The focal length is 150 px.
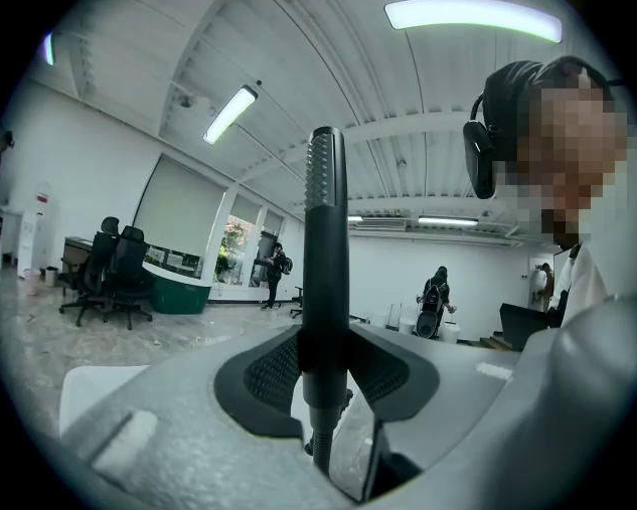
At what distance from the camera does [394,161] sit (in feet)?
6.110

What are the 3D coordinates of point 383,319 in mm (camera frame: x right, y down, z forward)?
(1563, 1556, 3325)

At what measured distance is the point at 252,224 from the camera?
145.68 inches

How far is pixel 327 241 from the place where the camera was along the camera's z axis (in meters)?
0.092

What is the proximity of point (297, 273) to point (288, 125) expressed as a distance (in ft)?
13.459

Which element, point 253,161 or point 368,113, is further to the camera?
point 253,161

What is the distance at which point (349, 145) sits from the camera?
5.881ft

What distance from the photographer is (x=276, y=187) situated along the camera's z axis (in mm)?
3383

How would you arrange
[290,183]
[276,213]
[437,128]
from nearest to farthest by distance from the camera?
[437,128]
[290,183]
[276,213]

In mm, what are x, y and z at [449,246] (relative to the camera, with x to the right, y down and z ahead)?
(3426, -191, 3239)

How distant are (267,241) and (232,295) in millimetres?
1700

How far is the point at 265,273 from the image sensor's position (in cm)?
417.2

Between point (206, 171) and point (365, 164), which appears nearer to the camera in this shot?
point (365, 164)

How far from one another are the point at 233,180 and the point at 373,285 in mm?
4521

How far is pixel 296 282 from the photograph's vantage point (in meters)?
4.950

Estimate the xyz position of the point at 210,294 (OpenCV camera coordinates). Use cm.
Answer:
(-235.2, 87.2, 287.7)

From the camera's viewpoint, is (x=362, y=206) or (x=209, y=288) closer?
(x=209, y=288)

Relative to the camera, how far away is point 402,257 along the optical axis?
386.7cm

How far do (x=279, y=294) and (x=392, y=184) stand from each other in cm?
406.3

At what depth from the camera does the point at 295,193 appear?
354.9cm

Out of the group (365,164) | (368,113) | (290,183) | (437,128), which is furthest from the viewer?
(290,183)

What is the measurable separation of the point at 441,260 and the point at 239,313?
16.340ft

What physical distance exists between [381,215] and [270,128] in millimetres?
3165
